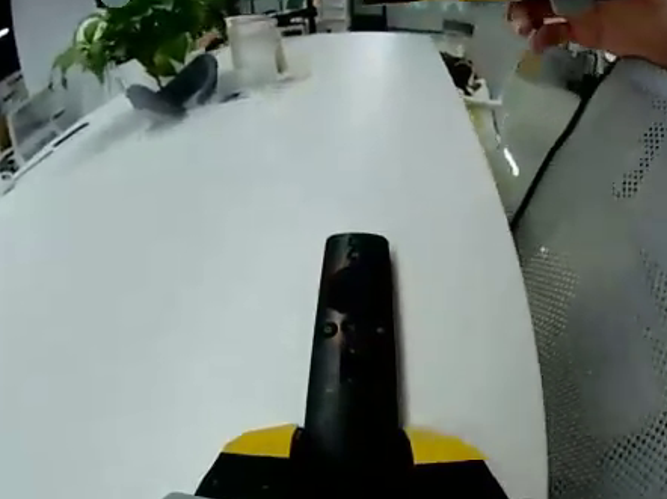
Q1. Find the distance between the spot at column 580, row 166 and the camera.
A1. Around 161 mm.

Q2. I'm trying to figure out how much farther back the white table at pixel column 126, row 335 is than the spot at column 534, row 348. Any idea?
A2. Around 31 mm.

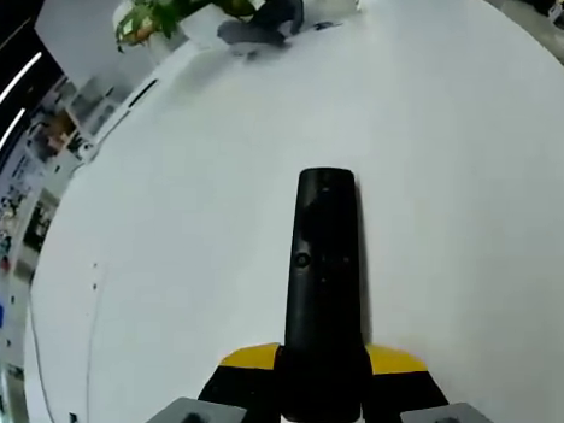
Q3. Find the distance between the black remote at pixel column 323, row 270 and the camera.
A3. Around 126 mm.

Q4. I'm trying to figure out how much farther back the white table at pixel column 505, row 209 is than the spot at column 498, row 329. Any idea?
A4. Around 29 mm.

